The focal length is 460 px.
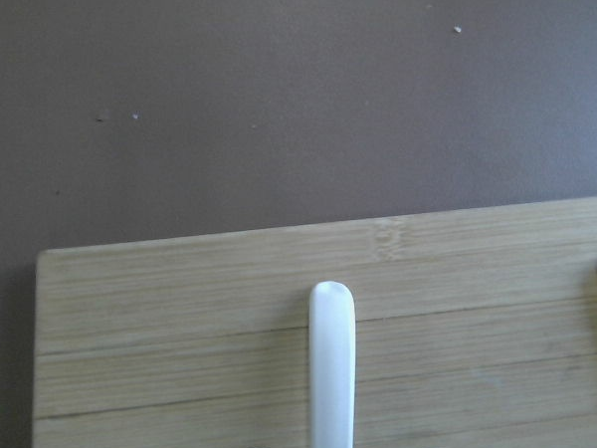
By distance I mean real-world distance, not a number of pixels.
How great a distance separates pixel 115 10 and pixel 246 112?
0.285 ft

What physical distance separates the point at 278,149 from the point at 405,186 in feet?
0.205

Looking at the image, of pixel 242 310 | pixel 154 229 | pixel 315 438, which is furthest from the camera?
pixel 154 229

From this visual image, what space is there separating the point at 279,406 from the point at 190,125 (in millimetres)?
132

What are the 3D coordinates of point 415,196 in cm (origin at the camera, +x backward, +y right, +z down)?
(-21.5, 5.5, -1.3)

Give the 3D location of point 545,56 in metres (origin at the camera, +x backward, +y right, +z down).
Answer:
(-0.235, 0.128, -0.087)

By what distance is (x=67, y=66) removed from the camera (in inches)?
8.83

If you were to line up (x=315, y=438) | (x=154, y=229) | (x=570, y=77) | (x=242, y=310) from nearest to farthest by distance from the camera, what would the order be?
(x=315, y=438) < (x=242, y=310) < (x=154, y=229) < (x=570, y=77)

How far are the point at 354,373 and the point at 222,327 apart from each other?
0.054 m

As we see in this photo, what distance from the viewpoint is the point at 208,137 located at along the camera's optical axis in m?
0.218

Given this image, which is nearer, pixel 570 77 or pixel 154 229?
pixel 154 229

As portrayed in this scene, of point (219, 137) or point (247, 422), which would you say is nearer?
point (247, 422)

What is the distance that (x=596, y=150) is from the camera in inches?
8.82

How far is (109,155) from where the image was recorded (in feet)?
0.704

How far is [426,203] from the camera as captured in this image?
214 mm

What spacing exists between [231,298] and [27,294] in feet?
0.297

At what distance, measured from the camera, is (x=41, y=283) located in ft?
0.600

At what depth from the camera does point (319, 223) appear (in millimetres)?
195

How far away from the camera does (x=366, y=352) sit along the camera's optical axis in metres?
0.181

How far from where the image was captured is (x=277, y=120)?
222 mm

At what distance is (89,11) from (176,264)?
0.143 metres

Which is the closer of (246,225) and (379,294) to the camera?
(379,294)

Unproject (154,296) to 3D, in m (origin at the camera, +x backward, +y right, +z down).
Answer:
(-0.183, -0.057, 0.029)
